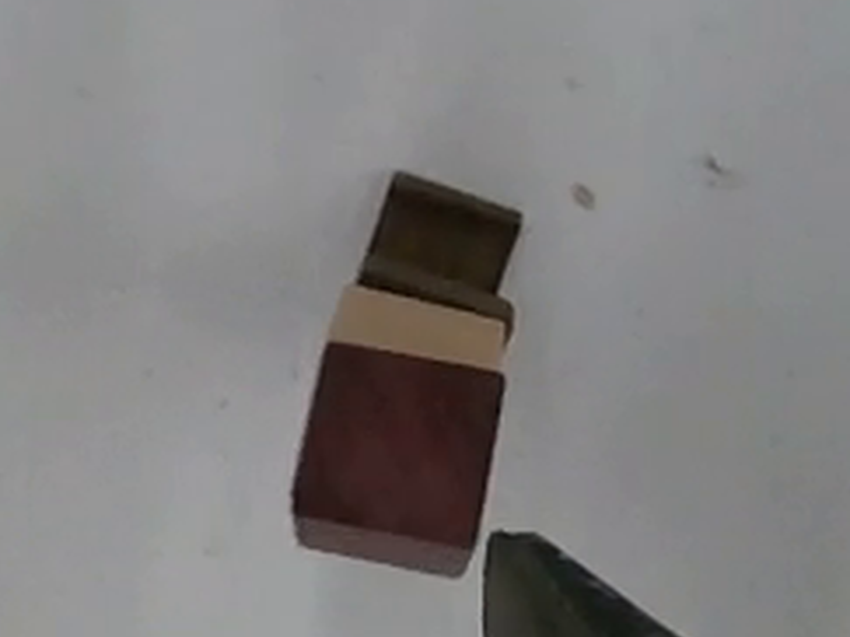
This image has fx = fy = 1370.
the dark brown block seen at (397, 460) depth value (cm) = 21.9
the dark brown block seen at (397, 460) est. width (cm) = 3.0
